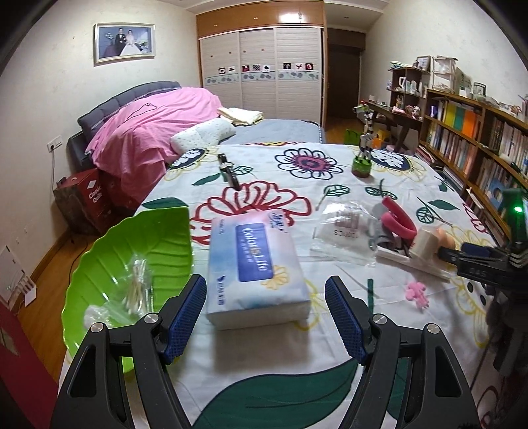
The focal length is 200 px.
To shove the green leaf-shaped tray at pixel (158, 234) toward the middle of the image, which side of it do you press on, left or right?
Answer: left
Suppose a sheet of paper hides the photo's left half. Would most of the green leaf-shaped tray at pixel (158, 234) be hidden?
Answer: yes
